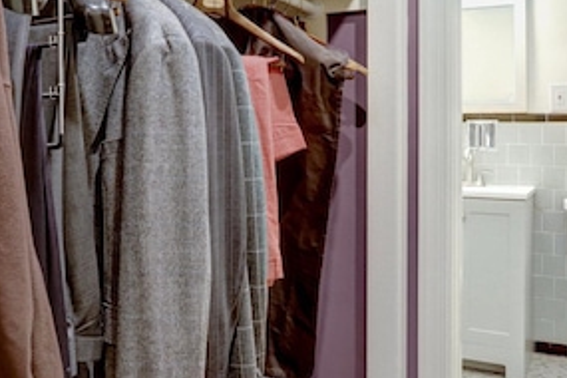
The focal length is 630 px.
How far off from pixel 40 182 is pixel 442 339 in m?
1.47

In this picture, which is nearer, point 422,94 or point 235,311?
point 235,311

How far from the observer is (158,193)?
2.98 ft

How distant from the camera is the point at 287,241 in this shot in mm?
1751

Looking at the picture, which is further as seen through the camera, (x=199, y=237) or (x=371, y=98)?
(x=371, y=98)

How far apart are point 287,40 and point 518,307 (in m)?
1.99

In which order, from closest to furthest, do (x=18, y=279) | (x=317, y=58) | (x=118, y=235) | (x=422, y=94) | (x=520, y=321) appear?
(x=18, y=279), (x=118, y=235), (x=317, y=58), (x=422, y=94), (x=520, y=321)

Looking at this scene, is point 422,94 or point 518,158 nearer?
point 422,94

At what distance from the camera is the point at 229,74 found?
1073 millimetres

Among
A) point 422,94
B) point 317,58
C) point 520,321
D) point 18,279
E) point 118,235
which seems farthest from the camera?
point 520,321

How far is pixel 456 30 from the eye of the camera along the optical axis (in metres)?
1.96

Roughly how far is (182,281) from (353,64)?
102 cm

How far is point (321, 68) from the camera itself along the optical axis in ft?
5.52

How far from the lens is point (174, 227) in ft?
3.04

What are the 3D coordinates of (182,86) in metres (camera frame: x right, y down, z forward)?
(-0.15, -0.15, 0.94)

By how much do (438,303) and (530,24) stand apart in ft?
7.13

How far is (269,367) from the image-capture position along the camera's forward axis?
66.7 inches

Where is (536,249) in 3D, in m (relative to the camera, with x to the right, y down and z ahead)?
(1.33, 0.32, 3.46)

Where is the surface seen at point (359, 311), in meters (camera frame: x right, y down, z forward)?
(0.24, 0.39, 2.07)

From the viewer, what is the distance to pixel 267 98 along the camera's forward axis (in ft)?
4.72

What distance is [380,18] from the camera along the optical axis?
1.96m

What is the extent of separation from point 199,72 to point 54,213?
341 mm

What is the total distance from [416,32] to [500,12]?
6.11 ft
